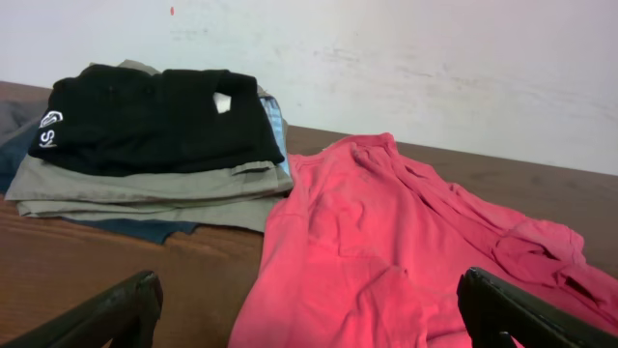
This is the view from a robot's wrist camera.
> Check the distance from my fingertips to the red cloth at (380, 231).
30.3 cm.
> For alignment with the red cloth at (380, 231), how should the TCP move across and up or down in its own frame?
8.5 cm right, 15.9 cm down.
